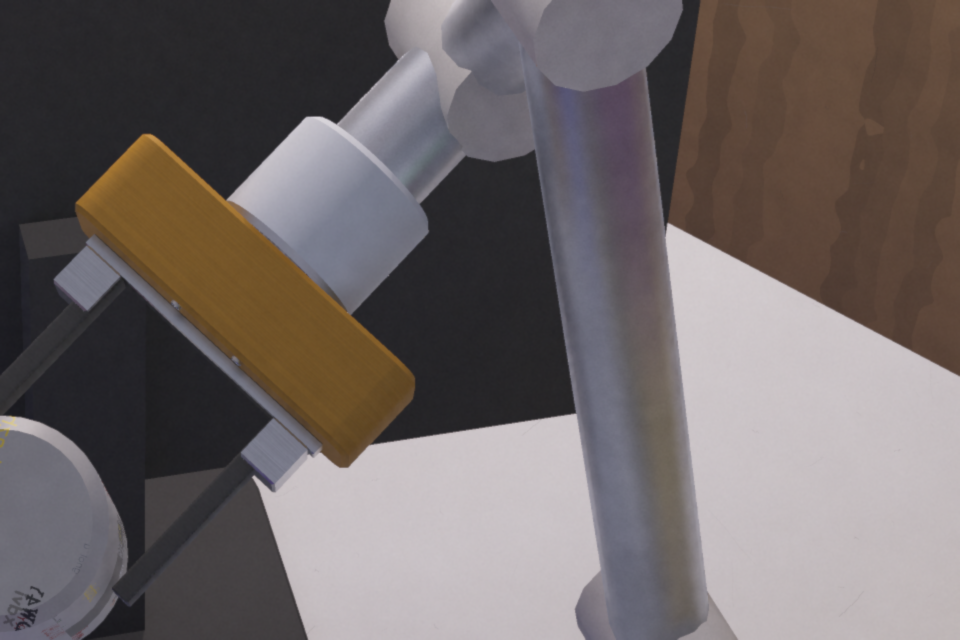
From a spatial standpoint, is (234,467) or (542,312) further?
(542,312)

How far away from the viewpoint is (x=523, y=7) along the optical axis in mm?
1222

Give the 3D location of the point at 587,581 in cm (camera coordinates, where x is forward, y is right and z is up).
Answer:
(175.1, 5.8, -14.2)

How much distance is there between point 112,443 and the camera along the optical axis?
1.589m

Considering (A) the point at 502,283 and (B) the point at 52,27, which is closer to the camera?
(B) the point at 52,27

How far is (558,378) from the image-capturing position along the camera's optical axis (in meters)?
1.687

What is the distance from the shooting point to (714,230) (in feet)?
7.822

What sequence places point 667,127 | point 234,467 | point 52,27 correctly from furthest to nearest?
point 667,127, point 52,27, point 234,467

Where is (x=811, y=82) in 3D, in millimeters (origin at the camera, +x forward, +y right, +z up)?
(2247, 231, 165)

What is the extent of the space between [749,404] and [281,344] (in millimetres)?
594

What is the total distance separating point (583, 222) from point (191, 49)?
9.62 inches

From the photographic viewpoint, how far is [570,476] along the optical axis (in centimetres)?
180.9

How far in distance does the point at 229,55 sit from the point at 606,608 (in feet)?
1.062

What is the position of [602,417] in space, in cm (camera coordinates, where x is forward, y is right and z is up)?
(141.3, 5.4, -4.3)

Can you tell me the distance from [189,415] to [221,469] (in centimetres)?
15.4

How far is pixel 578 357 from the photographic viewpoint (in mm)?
1393

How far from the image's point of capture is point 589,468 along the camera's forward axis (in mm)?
1454

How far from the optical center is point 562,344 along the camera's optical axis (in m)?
1.671

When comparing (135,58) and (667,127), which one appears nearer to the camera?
(135,58)

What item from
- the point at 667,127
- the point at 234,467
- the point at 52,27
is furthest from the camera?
the point at 667,127

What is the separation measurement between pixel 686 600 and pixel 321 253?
0.296 m

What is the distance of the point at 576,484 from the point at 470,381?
0.521ft

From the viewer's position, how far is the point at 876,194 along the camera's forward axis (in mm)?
2265
